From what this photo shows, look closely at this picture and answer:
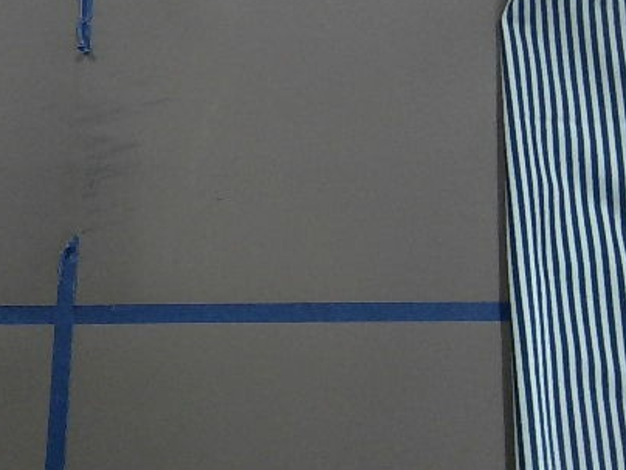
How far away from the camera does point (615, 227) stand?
1.302 feet

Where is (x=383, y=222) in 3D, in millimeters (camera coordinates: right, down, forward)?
(37, -7, 390)

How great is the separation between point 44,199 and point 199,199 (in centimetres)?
8.5

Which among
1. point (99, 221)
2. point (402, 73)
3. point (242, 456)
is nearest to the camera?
point (242, 456)

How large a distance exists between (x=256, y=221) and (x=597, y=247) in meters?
0.179

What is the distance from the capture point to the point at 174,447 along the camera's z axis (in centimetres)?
35.9

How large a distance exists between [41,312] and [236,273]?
0.104 m

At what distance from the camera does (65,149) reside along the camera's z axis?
391 millimetres

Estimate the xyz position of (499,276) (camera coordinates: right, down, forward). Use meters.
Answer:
(0.097, 0.022, 0.387)

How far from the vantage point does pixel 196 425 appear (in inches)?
14.23

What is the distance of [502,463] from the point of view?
365mm

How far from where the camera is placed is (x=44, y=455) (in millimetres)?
354

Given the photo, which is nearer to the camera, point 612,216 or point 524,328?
point 524,328

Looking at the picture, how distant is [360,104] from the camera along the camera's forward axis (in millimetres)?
405

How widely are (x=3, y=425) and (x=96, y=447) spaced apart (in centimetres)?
4.9

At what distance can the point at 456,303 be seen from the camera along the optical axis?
0.383 metres

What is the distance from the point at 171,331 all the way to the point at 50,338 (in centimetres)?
6.3

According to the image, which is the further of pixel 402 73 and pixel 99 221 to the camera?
pixel 402 73

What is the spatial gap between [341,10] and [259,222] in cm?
13.6

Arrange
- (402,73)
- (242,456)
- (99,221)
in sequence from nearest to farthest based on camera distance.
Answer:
1. (242,456)
2. (99,221)
3. (402,73)

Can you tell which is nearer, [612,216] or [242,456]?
[242,456]

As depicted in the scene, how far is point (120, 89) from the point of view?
400 mm

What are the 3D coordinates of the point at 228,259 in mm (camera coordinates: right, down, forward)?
(-45, 13, 381)
